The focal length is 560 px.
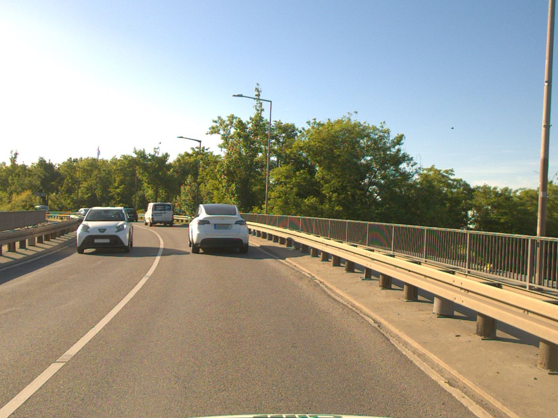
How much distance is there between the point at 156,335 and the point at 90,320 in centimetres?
130

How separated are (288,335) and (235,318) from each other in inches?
43.9

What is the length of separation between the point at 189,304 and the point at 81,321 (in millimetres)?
1849

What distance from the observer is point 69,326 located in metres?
7.25

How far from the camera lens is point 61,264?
49.9 feet

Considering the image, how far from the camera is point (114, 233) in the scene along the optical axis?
19.3 m

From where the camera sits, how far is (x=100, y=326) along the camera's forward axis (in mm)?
7195

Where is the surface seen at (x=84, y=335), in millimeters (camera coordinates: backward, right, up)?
(-6729, -2342, -1450)

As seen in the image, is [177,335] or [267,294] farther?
[267,294]

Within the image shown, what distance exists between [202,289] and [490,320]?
5748mm

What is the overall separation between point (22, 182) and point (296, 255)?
71.5m

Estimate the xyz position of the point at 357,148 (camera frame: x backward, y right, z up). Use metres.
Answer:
(-39.85, 5.51, 4.09)

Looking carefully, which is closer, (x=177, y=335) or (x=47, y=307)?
(x=177, y=335)

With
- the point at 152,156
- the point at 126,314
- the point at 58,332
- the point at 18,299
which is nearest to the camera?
the point at 58,332

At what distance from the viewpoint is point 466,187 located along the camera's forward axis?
56.4 m

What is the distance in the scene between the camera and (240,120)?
2060 inches

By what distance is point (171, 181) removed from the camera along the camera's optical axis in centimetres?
6510

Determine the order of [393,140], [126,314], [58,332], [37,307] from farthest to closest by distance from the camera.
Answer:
[393,140] > [37,307] > [126,314] > [58,332]

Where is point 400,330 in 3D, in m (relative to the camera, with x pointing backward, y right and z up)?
(-7.01, 1.51, -1.44)

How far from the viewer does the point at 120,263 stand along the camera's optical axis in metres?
15.7

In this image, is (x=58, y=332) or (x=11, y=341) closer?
(x=11, y=341)

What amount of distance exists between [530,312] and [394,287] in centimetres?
534

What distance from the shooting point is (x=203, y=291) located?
10524 millimetres
